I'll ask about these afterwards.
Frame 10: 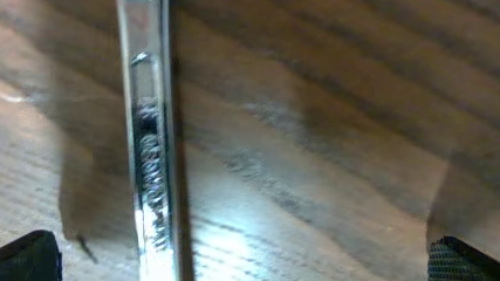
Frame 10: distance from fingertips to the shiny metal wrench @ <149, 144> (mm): 36
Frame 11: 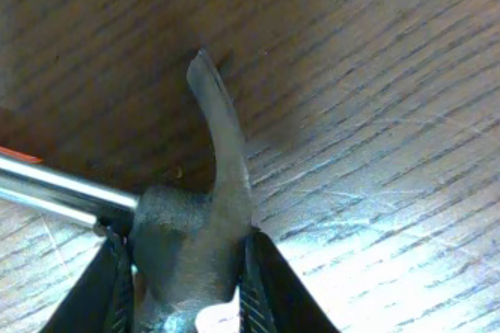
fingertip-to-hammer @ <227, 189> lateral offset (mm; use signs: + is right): 9
